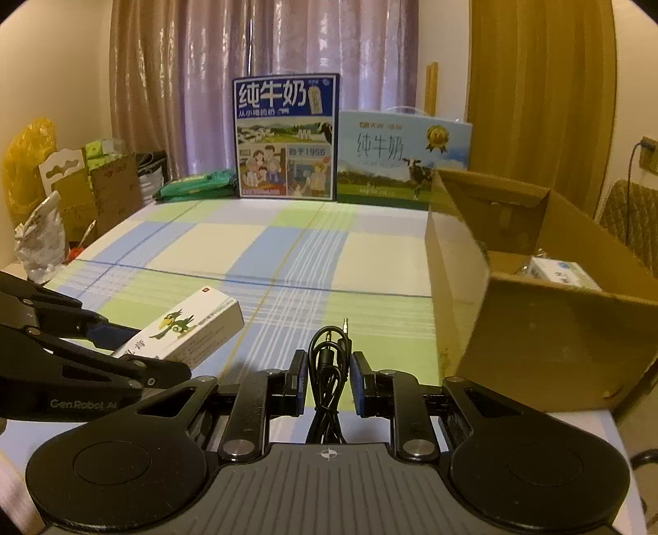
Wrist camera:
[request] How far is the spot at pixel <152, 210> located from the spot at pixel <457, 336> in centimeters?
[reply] 67.9 cm
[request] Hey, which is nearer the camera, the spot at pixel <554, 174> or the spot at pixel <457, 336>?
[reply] the spot at pixel <457, 336>
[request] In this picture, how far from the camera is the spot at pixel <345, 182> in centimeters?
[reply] 61.6 cm
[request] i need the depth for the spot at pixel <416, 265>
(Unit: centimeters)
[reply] 43.2 cm
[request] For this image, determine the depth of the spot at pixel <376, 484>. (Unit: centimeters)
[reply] 4.7 cm
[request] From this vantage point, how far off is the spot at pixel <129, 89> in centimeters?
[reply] 132.4 cm
